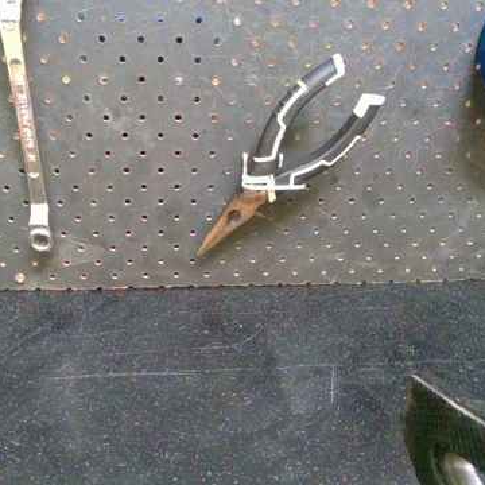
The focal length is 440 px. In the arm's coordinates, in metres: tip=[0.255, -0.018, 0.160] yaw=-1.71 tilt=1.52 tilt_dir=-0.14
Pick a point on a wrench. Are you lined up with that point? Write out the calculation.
Wrench: at (26, 128)
Spot straight below the gripper: below the image
Gap right in the image ≈ -0.121 m
Gap up in the image ≈ 0.223 m
Image right, in the arm's axes = (cos(yaw), sin(yaw)) = (cos(-1.71), sin(-1.71)) = (-0.139, -0.990)
Image up, in the arm's axes = (-sin(yaw), cos(yaw)) = (0.990, -0.139)
Move = gap right × image right + gap up × image up = -0.121 × (-0.139, -0.990) + 0.223 × (0.990, -0.139) = (0.238, 0.089) m
Goal = tip + move = (0.255, -0.018) + (0.238, 0.089) = (0.493, 0.071) m
Distance to move = √(0.238² + 0.089²) = 0.254 m
Lined up (within 0.02 m)? 0.254 ≥ 0.02, so no
